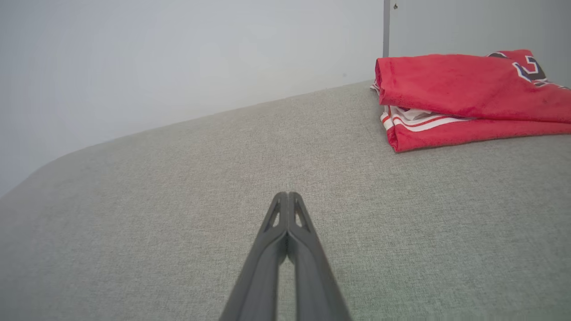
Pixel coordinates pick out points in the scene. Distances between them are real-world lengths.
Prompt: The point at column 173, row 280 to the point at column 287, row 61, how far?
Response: 54.8 centimeters.

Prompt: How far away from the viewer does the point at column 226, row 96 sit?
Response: 64.6 centimeters.

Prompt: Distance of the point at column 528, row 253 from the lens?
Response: 13.1 centimeters.

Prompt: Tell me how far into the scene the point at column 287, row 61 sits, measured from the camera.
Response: 58.1 centimeters.

